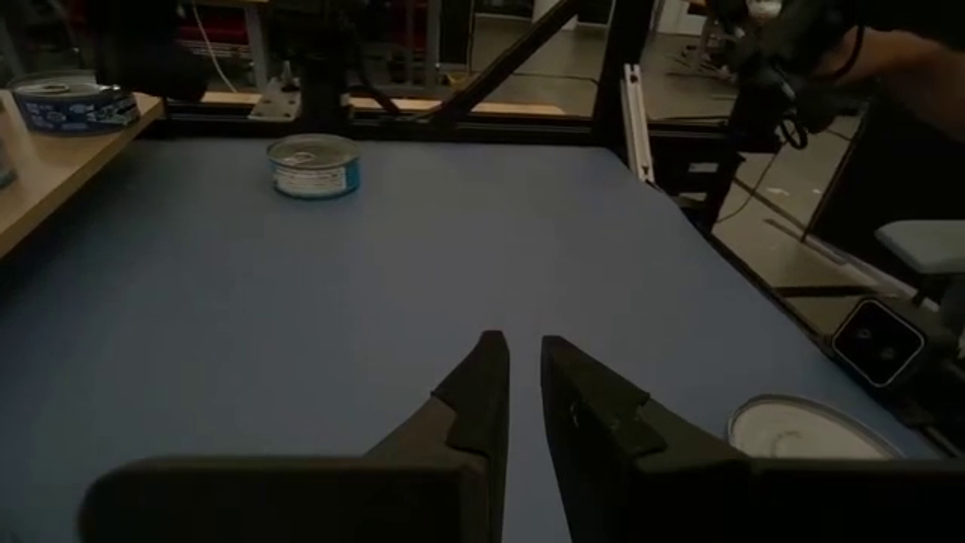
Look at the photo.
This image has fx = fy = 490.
### I'm trying to aim at the lid at (x=781, y=427) — tell me the sideways and up/down shift.
137 mm right and 97 mm down

### Moving forward 50 mm along where it's aimed, does the hand stay short of the lid at (x=781, y=427)?
yes

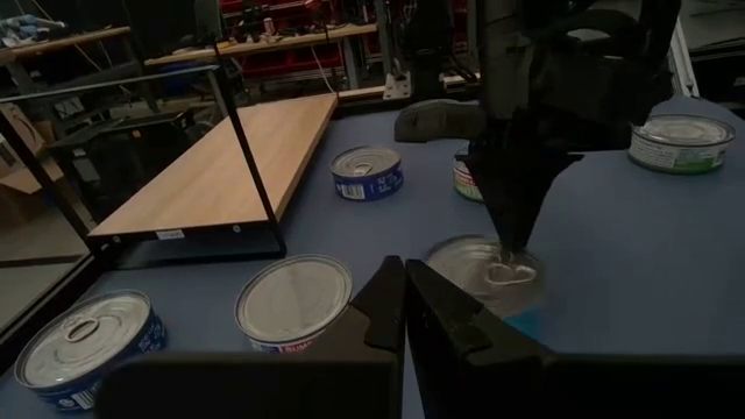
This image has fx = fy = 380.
### I'm trying to aim at the blue-labelled tin at (x=110, y=329) — tell me the sideways and up/down shift.
204 mm left and 118 mm down

### Moving forward 300 mm along where it's aimed, does the hand stay short of the blue-labelled tin at (x=110, y=329)?
no

